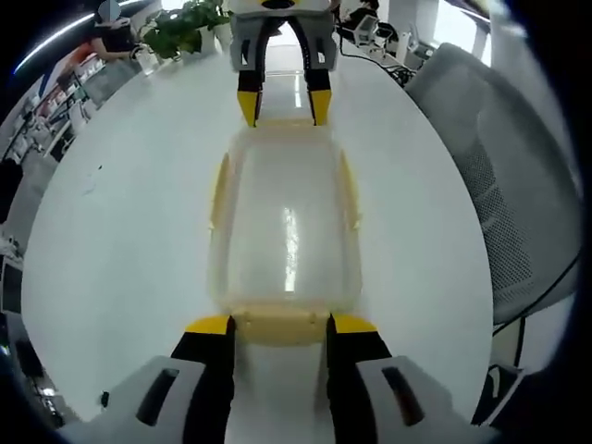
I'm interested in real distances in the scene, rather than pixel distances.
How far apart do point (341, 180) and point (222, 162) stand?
115 millimetres

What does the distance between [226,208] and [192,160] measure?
10.2 centimetres

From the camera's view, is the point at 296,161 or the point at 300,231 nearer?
the point at 300,231

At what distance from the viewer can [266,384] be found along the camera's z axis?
0.109m

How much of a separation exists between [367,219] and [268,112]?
190 mm

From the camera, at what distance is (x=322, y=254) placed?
13.4 centimetres

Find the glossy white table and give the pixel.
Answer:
(119, 231)

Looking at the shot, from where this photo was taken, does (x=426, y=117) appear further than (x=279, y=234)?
Yes

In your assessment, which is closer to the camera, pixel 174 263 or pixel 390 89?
pixel 174 263

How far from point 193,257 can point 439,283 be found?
0.219 metres

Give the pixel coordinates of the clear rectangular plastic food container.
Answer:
(285, 222)

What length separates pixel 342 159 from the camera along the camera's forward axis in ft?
0.568

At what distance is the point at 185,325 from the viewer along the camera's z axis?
12.9 cm

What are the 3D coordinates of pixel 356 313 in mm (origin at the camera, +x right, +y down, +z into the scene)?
(48, 64, 125)

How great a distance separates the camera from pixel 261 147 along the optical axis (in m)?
0.178

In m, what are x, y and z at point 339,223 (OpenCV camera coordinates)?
(0.038, 0.000, 0.143)

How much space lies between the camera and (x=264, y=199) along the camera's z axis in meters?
0.153

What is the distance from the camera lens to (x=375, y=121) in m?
0.222

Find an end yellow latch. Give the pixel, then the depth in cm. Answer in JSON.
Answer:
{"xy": [277, 324], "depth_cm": 11.4}

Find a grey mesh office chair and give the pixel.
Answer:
(517,186)

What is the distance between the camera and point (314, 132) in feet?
0.609
